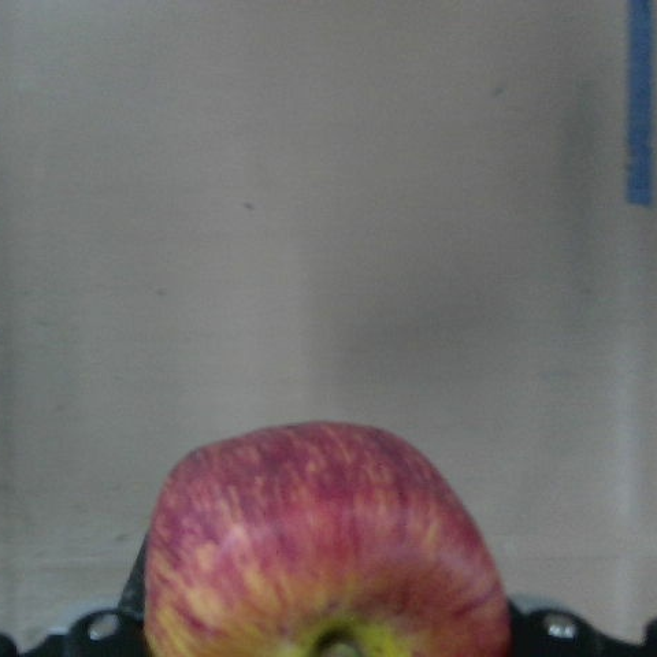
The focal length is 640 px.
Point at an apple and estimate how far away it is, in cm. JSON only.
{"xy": [315, 539], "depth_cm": 11.4}
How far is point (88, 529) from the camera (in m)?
0.26
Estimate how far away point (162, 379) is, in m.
0.25
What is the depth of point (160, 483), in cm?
25.4
